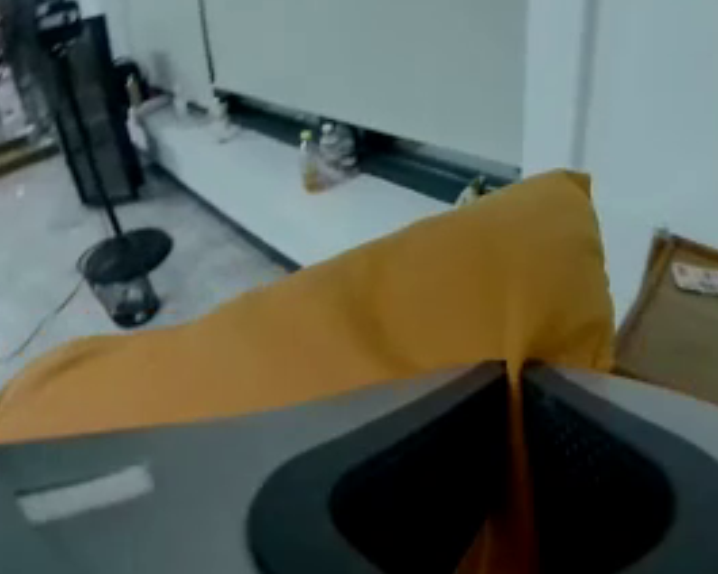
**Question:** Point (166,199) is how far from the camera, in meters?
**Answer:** 2.544 m

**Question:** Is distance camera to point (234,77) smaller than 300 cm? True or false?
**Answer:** True

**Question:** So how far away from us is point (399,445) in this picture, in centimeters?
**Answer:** 8.7 cm

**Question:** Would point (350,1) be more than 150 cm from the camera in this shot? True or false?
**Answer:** False

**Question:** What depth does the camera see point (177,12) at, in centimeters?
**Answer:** 199.8 cm

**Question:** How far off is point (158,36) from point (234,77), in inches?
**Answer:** 44.2 in

